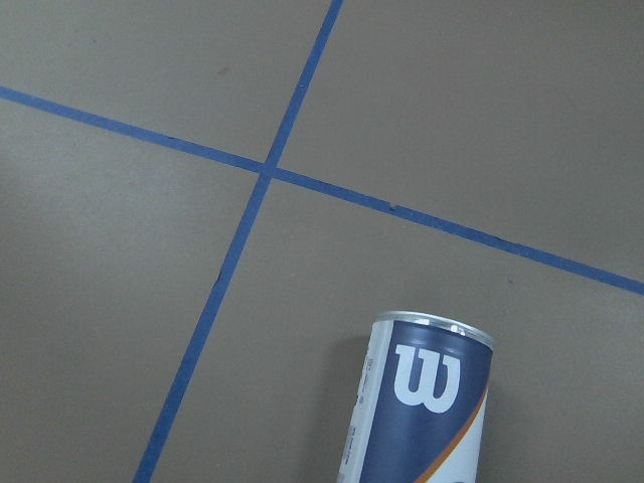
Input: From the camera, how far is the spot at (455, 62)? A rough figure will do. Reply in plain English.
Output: In this image, the depth of the spot at (455, 62) is roughly 424mm.
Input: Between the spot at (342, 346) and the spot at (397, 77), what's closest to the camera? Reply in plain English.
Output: Of the spot at (397, 77) and the spot at (342, 346), the one nearer the lens is the spot at (342, 346).
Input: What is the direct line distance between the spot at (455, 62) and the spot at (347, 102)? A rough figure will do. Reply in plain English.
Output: The real-world distance between the spot at (455, 62) and the spot at (347, 102) is approximately 110mm.
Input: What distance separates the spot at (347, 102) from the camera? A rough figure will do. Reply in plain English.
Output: The z-distance from the camera to the spot at (347, 102) is 401mm.
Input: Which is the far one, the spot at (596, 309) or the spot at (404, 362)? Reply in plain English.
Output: Ranking the spot at (596, 309) and the spot at (404, 362) by depth, the farther comes out as the spot at (596, 309).
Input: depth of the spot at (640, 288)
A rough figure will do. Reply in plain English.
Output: The estimated depth of the spot at (640, 288) from the camera is 358mm.
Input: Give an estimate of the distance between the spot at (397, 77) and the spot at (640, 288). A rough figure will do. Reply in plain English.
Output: Going straight from the spot at (397, 77) to the spot at (640, 288) covers 260mm.
